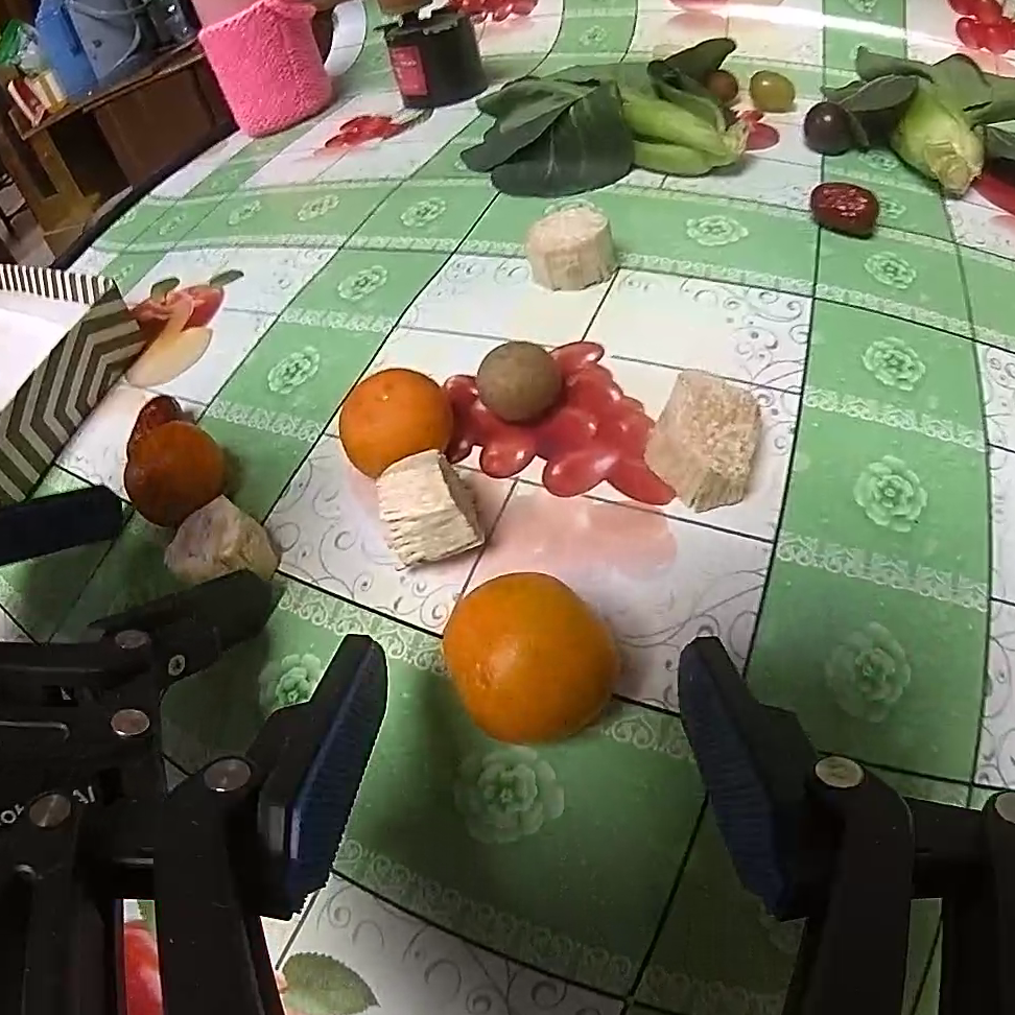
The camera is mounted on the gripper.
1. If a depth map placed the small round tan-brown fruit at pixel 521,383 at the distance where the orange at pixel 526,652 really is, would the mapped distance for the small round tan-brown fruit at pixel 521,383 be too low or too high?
too low
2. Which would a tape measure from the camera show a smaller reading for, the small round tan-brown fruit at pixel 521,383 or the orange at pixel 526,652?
the orange
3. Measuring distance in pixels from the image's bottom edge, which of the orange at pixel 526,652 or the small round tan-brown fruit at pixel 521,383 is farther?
the small round tan-brown fruit
